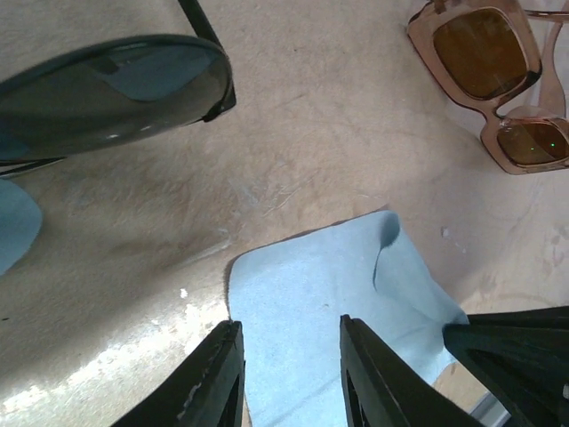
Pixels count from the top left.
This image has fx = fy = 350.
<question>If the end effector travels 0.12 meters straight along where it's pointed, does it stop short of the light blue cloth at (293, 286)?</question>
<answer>nope</answer>
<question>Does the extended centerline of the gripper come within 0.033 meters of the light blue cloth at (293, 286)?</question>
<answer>yep</answer>
